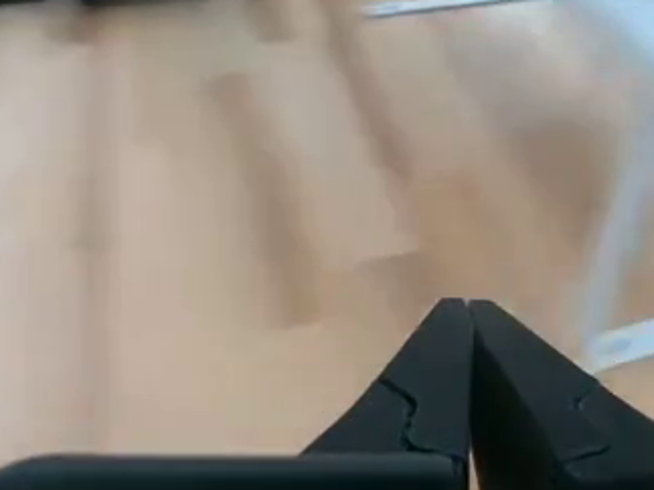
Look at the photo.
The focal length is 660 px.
**Question:** I want to know how far the surface at (578, 116) is from the camera.
**Answer:** I'd estimate 361 millimeters.

**Question:** How far into the scene is the surface at (377, 102), counting from the camera?
**Answer:** Around 381 millimeters.

**Question:** The surface at (213, 61) is how far from the surface at (112, 41)?
**Answer:** Straight line: 75 millimeters.

**Question:** Quick sanity check: the surface at (112, 41) more than 900 millimeters out from the camera?
**Answer:** No

**Question:** Tell me which of the surface at (213, 61) and the surface at (632, 377) is more distant from the lens.
**Answer:** The surface at (213, 61), by depth.

**Question:** Of the surface at (205, 187) and the surface at (82, 1), which lies nearer to the camera?
**Answer:** The surface at (205, 187), it seems.

